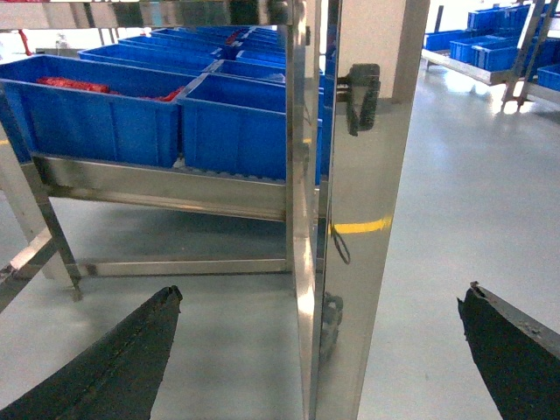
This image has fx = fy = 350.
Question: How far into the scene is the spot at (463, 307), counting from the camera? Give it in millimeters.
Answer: Roughly 99mm from the viewpoint.

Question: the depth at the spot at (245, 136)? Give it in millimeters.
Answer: Somewhere near 851mm.

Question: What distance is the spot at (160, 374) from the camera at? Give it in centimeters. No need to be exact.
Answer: I'd say 9cm.

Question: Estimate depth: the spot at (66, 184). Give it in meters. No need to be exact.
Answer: The spot at (66, 184) sits about 0.85m away.

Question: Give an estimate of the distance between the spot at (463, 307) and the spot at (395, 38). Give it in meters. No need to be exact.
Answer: 0.11m

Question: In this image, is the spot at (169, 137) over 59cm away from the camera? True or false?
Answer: true

